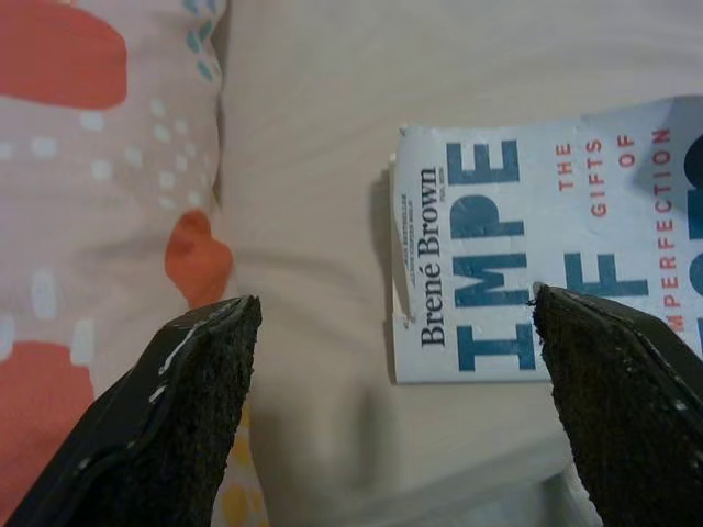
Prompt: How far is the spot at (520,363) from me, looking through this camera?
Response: 9.2 in

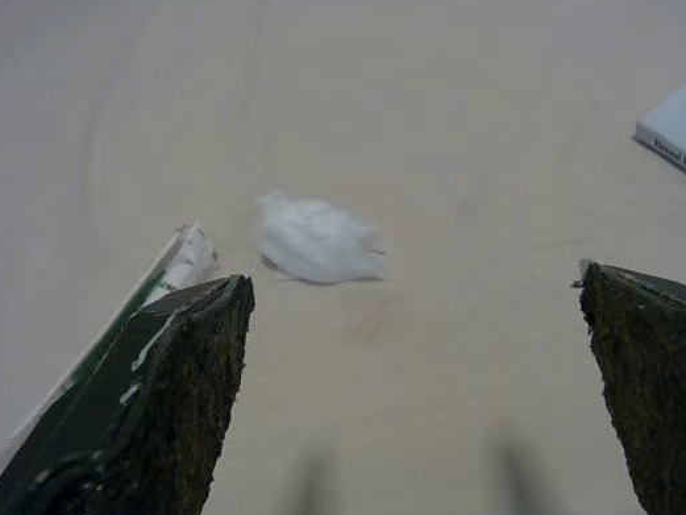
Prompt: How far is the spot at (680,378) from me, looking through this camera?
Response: 2.8 in

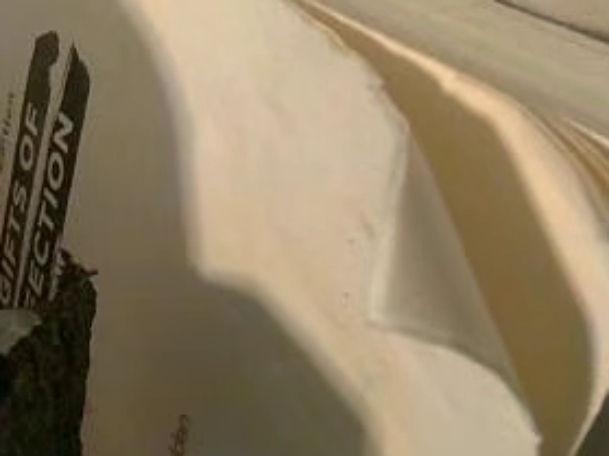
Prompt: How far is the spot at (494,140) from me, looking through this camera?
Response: 2.8 in

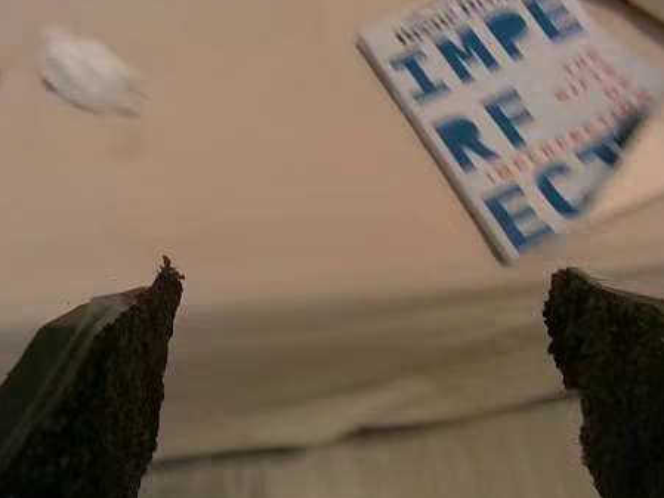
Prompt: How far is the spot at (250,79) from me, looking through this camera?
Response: 17.0 in

